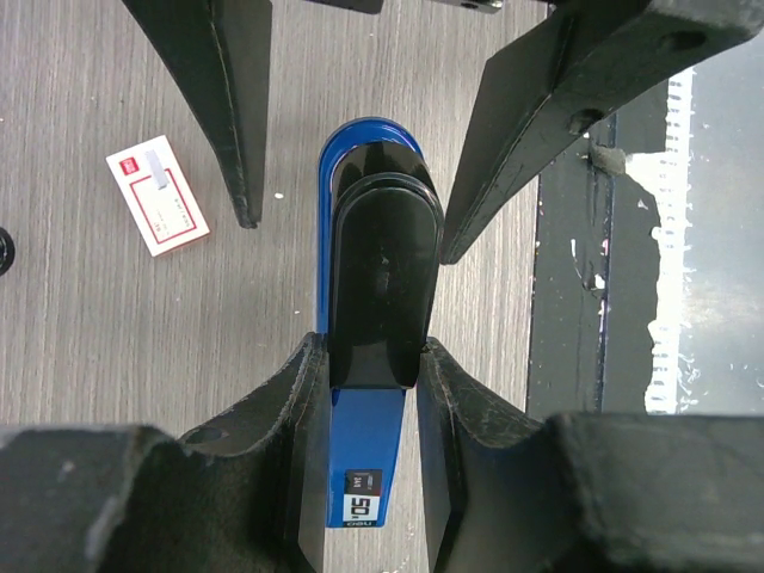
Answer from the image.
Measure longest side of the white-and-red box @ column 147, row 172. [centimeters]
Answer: 6.9 centimeters
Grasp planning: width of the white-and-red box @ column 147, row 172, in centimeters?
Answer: 3.9 centimeters
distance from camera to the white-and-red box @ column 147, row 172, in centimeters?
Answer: 29.5 centimeters
